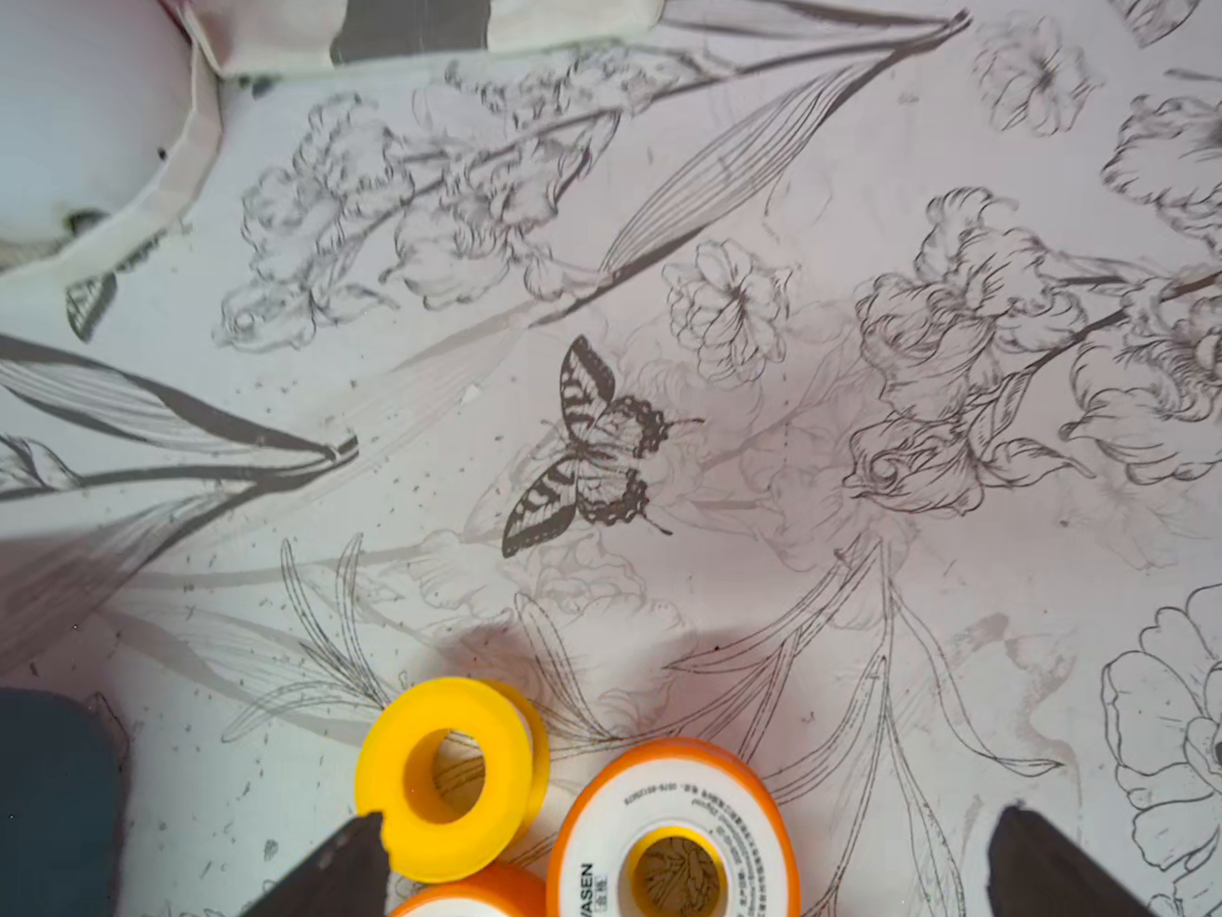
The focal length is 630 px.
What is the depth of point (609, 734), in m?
0.23
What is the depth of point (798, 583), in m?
0.24
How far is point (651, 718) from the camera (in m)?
0.23
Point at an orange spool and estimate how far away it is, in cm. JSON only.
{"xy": [586, 895], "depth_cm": 17.4}
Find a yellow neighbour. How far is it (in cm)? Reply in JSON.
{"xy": [393, 769], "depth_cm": 20.6}
